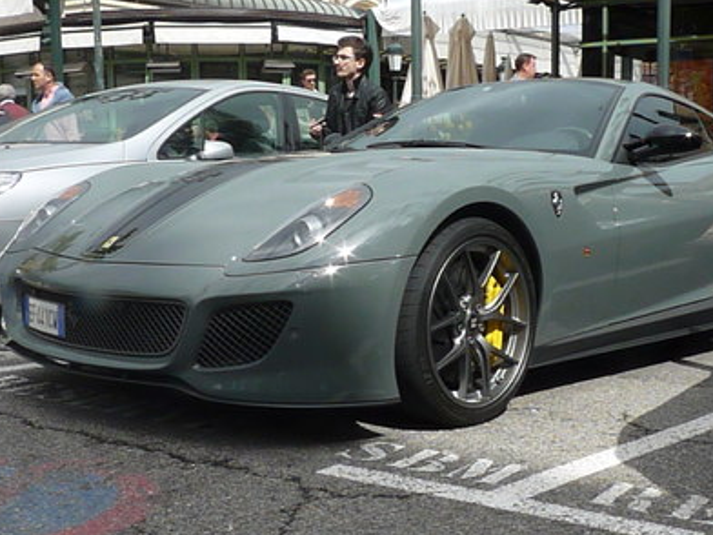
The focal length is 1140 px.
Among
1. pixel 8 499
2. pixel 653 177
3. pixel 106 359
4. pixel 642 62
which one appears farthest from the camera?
pixel 642 62

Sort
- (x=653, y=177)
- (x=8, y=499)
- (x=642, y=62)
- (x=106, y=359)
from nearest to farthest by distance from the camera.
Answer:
(x=8, y=499) → (x=106, y=359) → (x=653, y=177) → (x=642, y=62)

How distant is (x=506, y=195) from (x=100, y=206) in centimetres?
143

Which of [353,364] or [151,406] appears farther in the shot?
[151,406]

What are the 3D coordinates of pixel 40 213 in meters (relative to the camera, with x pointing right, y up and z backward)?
(-1.20, 0.21, -4.40)

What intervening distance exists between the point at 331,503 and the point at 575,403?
1.35m

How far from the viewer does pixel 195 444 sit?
3374mm

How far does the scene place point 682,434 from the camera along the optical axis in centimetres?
349

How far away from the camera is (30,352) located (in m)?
3.74

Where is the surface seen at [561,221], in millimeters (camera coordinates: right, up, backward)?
(696, 157, -3850)

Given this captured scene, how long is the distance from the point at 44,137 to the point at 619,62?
9.71 m

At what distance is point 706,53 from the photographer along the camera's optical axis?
13.5 meters

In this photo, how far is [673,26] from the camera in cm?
1386

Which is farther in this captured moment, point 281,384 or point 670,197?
point 670,197

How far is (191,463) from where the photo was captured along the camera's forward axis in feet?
10.5

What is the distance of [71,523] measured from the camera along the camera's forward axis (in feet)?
8.94

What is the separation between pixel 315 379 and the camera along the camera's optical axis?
3.23 m

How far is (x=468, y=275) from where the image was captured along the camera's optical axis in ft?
11.7

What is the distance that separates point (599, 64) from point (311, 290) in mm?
12017

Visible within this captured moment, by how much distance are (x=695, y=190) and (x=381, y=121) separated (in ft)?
4.48

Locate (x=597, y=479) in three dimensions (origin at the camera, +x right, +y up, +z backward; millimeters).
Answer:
(639, -562, -3022)

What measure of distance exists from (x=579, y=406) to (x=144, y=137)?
119 inches

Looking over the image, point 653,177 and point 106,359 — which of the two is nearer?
point 106,359
